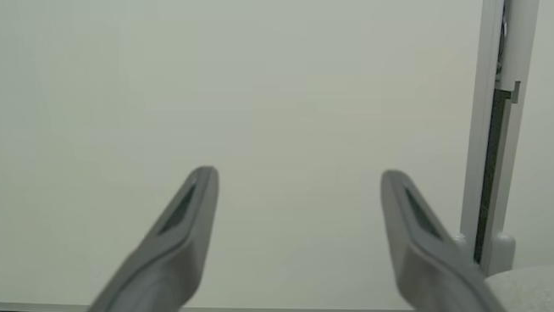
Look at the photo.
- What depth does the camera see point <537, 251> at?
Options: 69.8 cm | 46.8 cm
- 69.8 cm
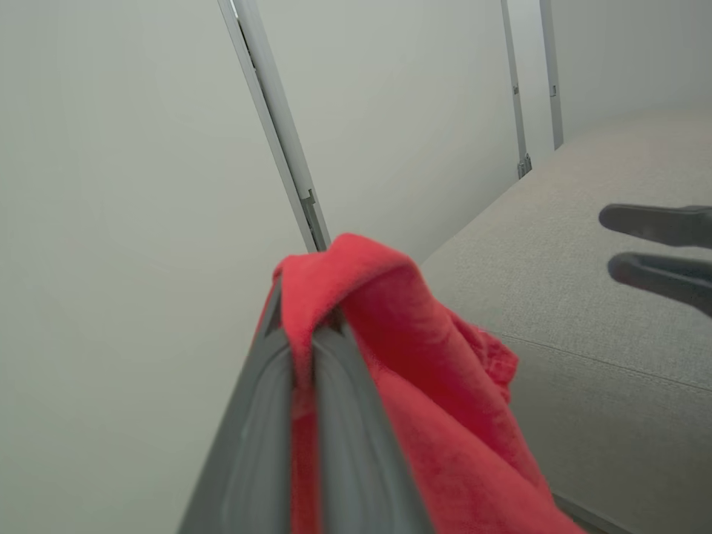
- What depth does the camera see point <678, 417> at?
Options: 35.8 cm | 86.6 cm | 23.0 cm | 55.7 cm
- 35.8 cm
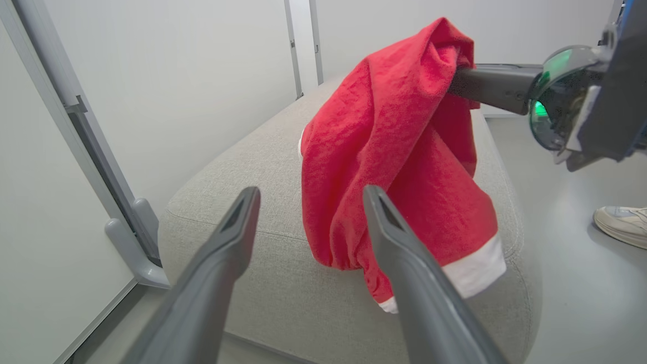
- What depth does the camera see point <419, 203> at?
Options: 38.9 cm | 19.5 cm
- 19.5 cm
